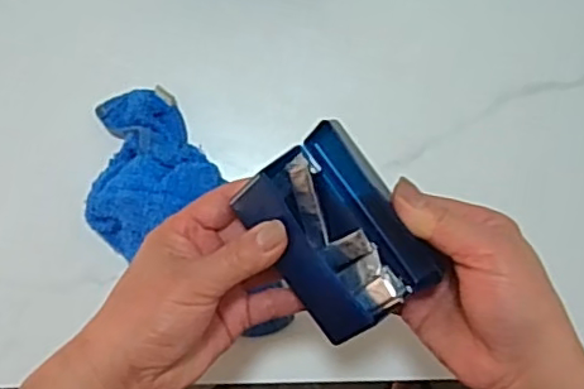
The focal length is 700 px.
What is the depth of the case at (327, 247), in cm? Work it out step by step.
Opposite edges: (276, 158), (397, 314)
Real size ≈ 9.7 cm
Size in pixels = √((397 - 276)² + (314 - 158)²) = 197 px
Depth = focal length · real size / size in pixels = 700 · 9.7 / 197 = 34.5 cm
